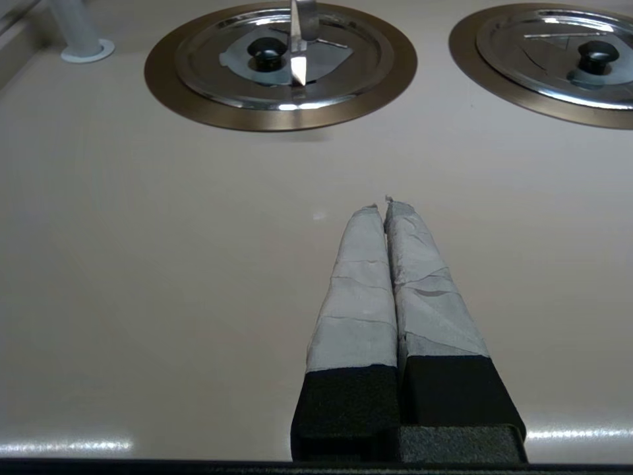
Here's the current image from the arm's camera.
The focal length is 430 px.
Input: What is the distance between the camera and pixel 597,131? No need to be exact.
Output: Looks like 40 cm.
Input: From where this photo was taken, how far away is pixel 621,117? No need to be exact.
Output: Approximately 41 cm.
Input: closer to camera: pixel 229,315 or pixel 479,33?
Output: pixel 229,315
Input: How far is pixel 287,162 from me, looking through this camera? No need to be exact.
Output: Pixel 287,162 sits about 38 cm away.
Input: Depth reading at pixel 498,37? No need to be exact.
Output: It's about 53 cm away.
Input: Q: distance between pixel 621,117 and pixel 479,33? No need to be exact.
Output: Approximately 20 cm.
